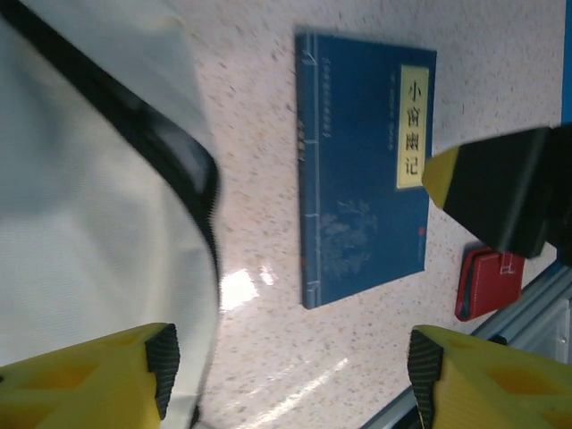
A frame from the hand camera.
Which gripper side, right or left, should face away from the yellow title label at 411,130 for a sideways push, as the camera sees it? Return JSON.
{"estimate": "left"}

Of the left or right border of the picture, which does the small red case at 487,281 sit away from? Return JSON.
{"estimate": "left"}

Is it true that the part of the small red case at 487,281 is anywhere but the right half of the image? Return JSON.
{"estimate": "no"}

